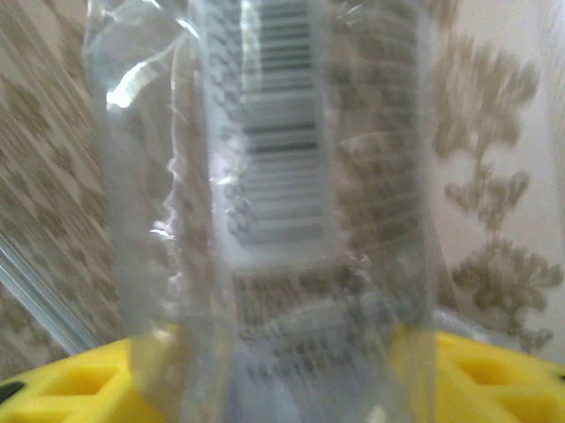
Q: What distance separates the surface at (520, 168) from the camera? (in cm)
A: I'd say 20.5 centimetres.
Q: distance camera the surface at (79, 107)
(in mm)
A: That's 348 millimetres.
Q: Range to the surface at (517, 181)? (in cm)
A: Estimated at 21.0 centimetres.
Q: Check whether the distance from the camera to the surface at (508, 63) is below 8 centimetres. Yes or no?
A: no
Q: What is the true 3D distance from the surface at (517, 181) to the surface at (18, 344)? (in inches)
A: That's roughly 32.8 inches.
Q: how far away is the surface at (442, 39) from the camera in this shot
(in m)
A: About 0.187 metres from the camera.
